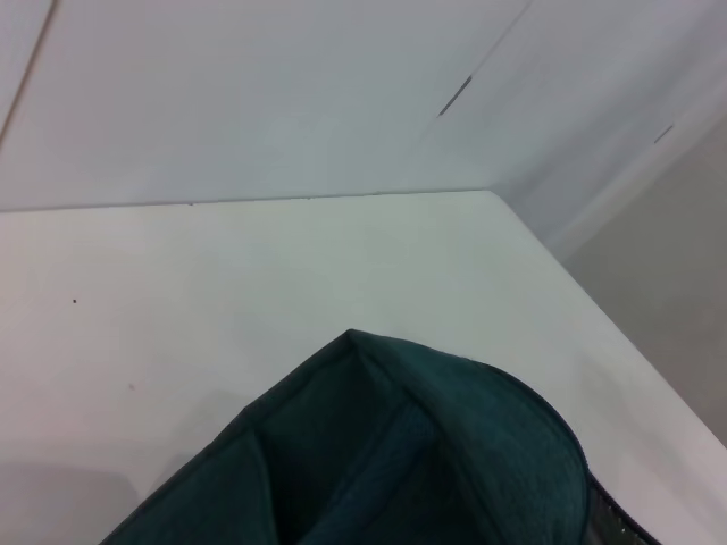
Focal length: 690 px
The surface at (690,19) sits 79.6 cm from the camera.
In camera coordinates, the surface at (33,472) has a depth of 31.2 cm.
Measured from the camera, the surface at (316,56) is 44.5 cm away.
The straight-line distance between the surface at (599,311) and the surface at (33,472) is 68.0 cm.
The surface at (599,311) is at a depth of 83.3 cm.
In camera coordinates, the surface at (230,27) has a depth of 38.0 cm.
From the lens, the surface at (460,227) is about 76.2 cm away.
